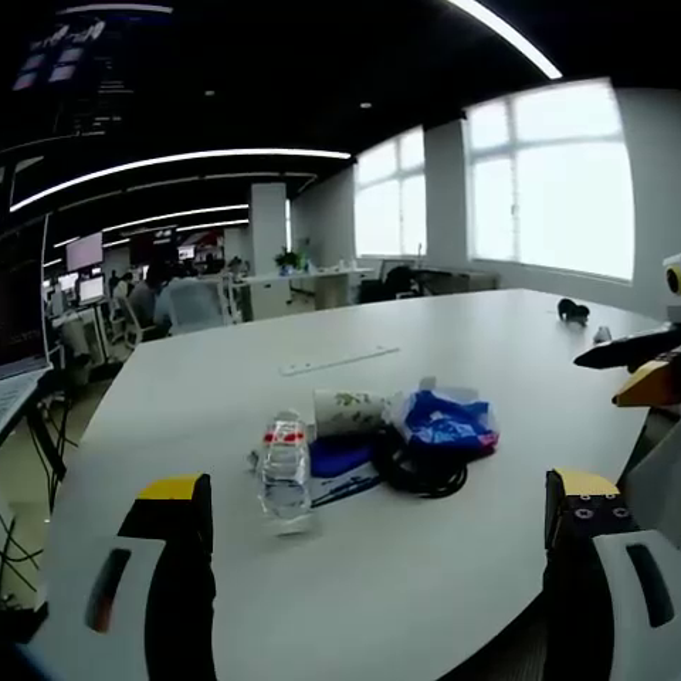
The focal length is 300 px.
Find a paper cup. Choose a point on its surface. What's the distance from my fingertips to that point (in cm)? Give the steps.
Where the fingertips would meet: at (362, 466), depth ≈ 12.4 cm
Paper cup: at (344, 412), depth ≈ 35.5 cm
Ahead = object depth - fingertip depth = 35.5 - 12.4 = 23.1 cm
Right of the fingertips ≈ -2.6 cm
Down from the fingertips ≈ 2.4 cm
Distance = √(ahead² + right² + down²) = √(23.1² + (-2.6)² + 2.4²) = 23.4 cm
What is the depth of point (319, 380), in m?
0.59
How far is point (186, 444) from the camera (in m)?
0.37
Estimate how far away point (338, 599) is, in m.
0.18
